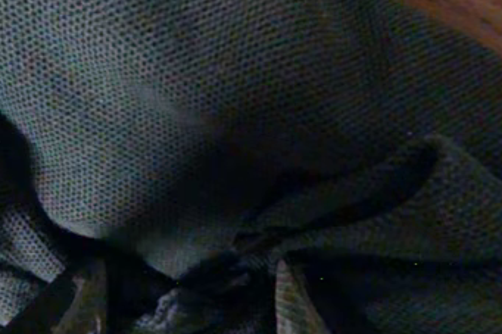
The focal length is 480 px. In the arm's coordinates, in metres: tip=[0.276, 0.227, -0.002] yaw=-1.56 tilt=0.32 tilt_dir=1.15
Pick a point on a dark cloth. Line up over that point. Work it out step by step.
Dark cloth: at (68, 69)
Where the gripper would land: (195, 286)
Gap right in the image: about -0.023 m
Gap up in the image: about 0.043 m
Image right, in the arm's axes = (cos(yaw), sin(yaw)) = (cos(-1.56), sin(-1.56)) = (0.011, -1.000)
Image up, in the arm's axes = (-sin(yaw), cos(yaw)) = (1.000, 0.011)
Move = gap right * image right + gap up * image up = -0.023 * (0.011, -1.000) + 0.043 * (1.000, 0.011) = (0.043, 0.023) m
Goal = tip + move = (0.276, 0.227) + (0.043, 0.023) = (0.319, 0.250) m
Distance to move = sqrt(0.043^2 + 0.023^2) = 0.049 m
Lined up before the move (within 0.02 m)? 0.049 >= 0.02, so no
